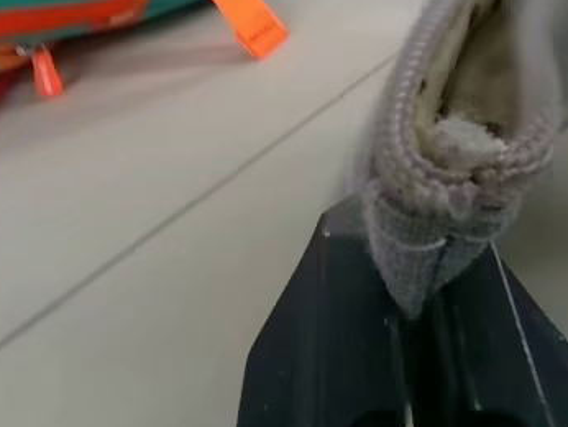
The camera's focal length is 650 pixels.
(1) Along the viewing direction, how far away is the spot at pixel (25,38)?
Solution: approximately 35.1 cm
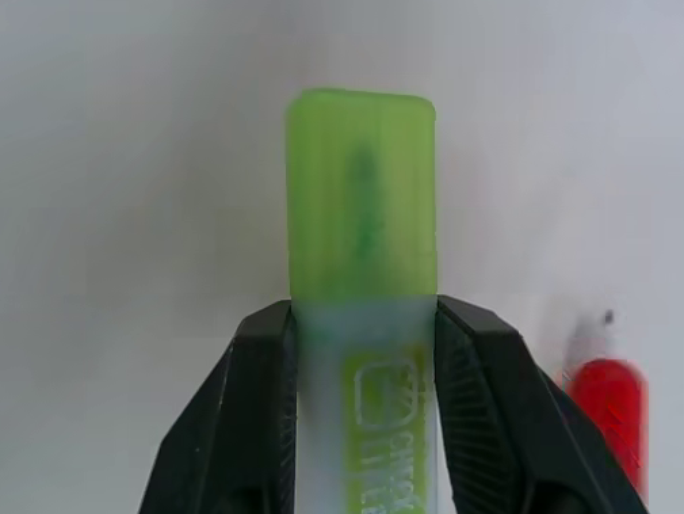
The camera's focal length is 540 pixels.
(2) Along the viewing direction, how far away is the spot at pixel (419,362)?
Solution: approximately 9.0 cm
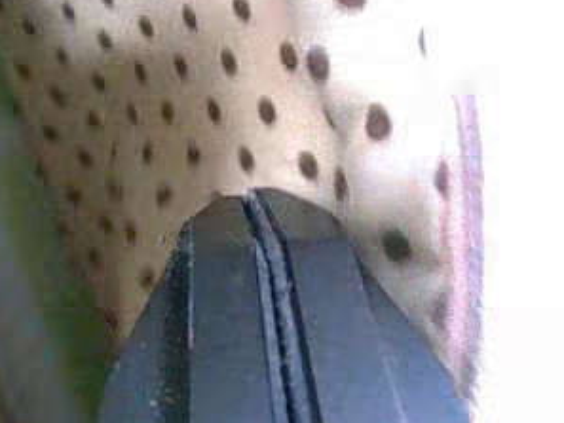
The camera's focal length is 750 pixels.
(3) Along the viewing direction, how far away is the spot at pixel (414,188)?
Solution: approximately 7.7 cm
